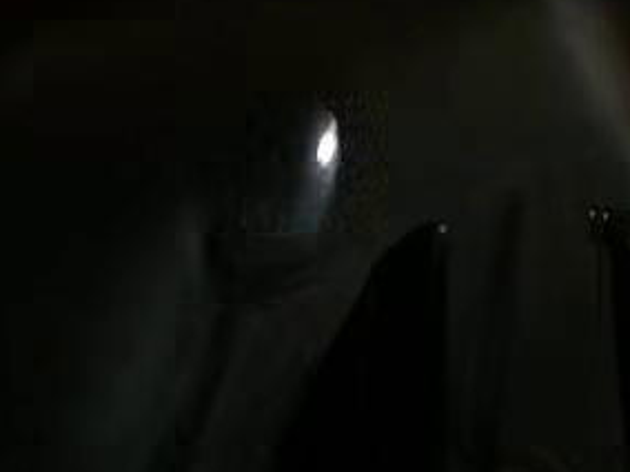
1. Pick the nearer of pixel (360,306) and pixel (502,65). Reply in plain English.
pixel (360,306)
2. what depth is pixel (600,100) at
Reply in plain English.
Roughly 356 mm.
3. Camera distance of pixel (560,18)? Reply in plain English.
Roughly 351 mm from the viewpoint.
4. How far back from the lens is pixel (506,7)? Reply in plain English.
About 352 mm from the camera.
